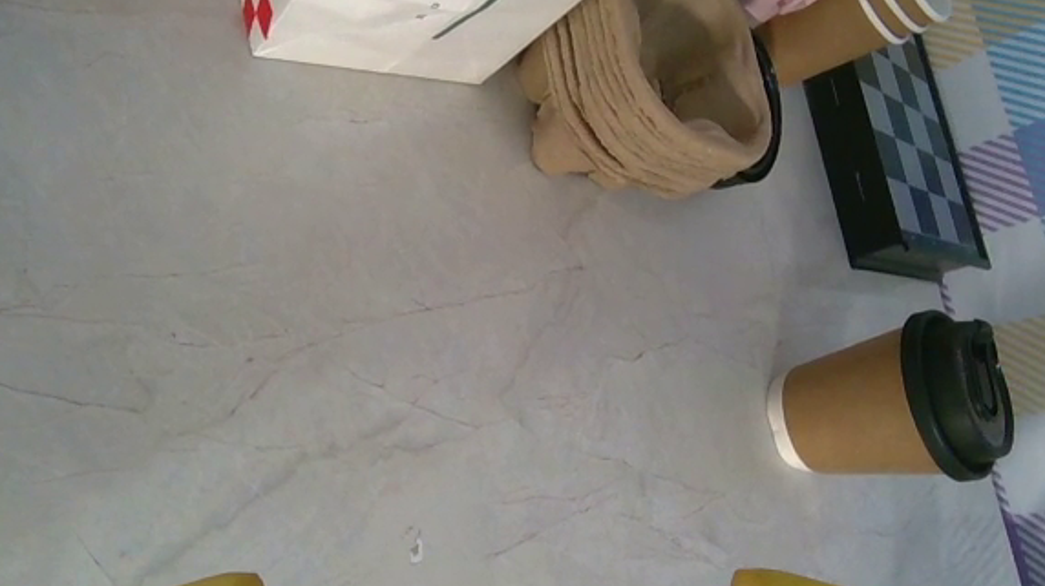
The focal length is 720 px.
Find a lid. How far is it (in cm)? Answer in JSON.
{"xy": [952, 376], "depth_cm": 34.5}
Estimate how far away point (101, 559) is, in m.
0.195
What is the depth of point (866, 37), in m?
0.453
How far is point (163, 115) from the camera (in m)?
0.238
